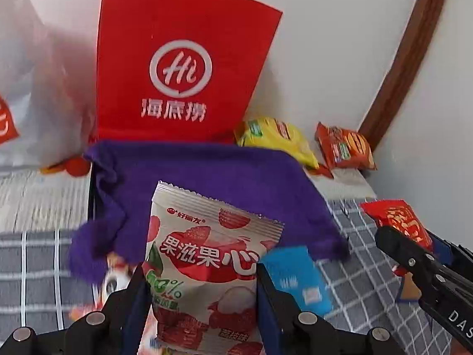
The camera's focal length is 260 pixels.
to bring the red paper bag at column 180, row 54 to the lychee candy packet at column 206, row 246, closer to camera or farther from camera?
closer
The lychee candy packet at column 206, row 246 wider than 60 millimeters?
no
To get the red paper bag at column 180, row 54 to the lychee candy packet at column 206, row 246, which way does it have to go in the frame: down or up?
down
